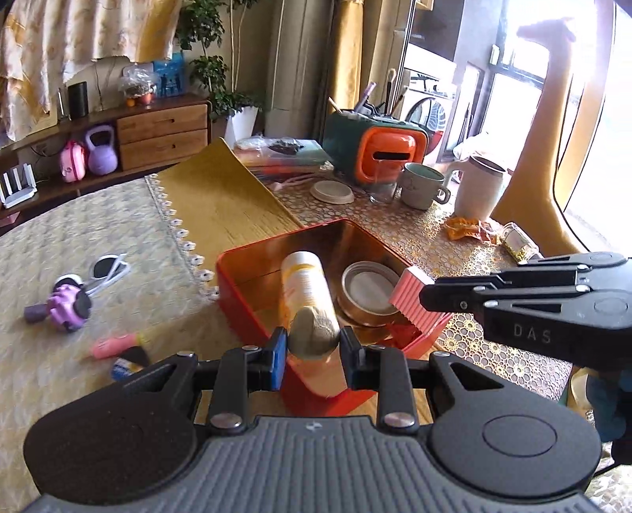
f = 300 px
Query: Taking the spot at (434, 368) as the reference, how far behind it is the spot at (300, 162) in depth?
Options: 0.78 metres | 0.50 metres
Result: 0.50 metres
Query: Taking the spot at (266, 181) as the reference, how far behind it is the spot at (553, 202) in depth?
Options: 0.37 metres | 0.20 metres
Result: 0.20 metres
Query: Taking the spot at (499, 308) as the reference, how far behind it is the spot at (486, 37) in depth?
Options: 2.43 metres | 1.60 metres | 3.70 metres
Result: 1.60 metres
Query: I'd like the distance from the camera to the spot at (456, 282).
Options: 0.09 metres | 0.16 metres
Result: 0.16 metres
